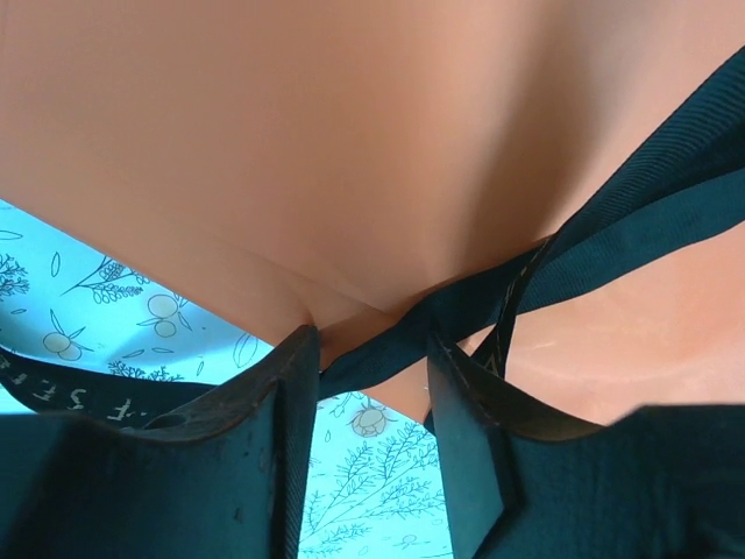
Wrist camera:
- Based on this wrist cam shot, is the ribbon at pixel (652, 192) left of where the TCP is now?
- No
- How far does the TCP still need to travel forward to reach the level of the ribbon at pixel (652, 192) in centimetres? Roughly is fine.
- Approx. 2cm
